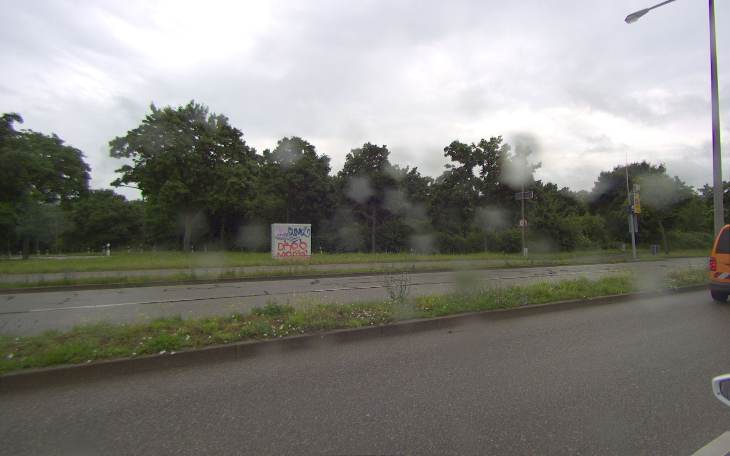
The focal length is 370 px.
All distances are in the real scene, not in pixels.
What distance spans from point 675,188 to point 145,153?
53455 millimetres

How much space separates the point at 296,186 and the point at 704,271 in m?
43.1

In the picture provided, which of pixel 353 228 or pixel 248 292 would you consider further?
pixel 353 228

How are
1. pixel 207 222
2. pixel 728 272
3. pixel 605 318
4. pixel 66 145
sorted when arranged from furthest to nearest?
pixel 207 222 → pixel 66 145 → pixel 728 272 → pixel 605 318

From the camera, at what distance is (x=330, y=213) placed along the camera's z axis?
4509cm

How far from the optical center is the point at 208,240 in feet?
187

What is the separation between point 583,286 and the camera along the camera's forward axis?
8.62 metres

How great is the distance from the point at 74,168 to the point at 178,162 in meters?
19.5

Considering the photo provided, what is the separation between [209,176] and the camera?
34.5m

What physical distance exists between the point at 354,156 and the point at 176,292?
32.3 metres

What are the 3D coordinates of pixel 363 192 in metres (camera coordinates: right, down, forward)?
(-0.45, -3.78, 38.45)

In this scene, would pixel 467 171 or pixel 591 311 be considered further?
pixel 467 171

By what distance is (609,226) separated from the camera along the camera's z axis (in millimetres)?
52899

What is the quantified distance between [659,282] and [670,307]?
2986 millimetres

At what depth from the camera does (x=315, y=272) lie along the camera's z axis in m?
14.6

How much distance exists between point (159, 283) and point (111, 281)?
1.29 metres

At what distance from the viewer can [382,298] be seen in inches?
267

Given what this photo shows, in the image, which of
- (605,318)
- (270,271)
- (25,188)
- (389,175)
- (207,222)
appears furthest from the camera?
(207,222)

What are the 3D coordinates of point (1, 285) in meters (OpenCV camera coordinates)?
(-9.78, 1.41, 9.99)

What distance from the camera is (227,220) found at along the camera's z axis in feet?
185

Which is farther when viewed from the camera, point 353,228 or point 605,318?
point 353,228

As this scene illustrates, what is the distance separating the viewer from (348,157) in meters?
40.8

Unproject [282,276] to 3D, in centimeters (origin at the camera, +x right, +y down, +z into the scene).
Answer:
(-314, 163, 1383)
